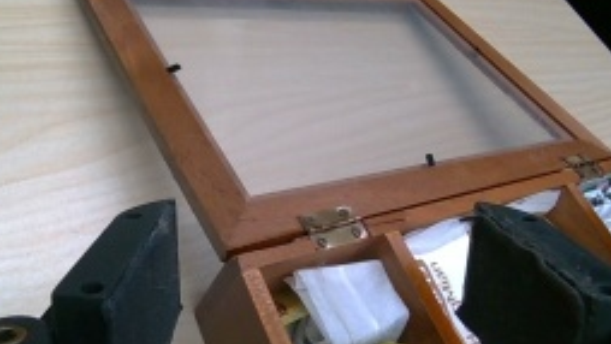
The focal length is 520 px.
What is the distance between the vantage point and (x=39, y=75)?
236mm

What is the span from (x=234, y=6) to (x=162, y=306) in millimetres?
254

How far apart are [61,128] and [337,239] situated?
0.430 ft

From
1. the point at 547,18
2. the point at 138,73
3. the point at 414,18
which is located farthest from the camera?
the point at 547,18

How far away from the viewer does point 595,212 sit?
268 millimetres

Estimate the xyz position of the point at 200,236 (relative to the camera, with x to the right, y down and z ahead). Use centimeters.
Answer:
(-4.5, 2.8, 22.2)

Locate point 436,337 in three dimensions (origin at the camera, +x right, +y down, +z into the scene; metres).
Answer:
(0.046, 0.059, 0.182)

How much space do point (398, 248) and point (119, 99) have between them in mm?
148

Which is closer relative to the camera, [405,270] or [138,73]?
[405,270]

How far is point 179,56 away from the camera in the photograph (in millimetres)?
262

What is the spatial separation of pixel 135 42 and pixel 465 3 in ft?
1.079

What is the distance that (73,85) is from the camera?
0.790 feet

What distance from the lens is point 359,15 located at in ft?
1.177

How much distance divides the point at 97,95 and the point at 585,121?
15.04 inches

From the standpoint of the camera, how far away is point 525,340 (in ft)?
0.268

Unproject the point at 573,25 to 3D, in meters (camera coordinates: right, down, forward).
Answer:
(0.269, -0.146, 0.549)

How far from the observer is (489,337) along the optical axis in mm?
92

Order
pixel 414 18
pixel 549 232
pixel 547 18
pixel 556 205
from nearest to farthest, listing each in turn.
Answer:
pixel 549 232
pixel 556 205
pixel 414 18
pixel 547 18

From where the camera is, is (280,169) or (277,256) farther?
(280,169)

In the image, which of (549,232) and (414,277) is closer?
(549,232)

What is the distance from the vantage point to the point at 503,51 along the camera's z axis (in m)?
0.450

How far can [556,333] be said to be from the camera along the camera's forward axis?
0.074 metres
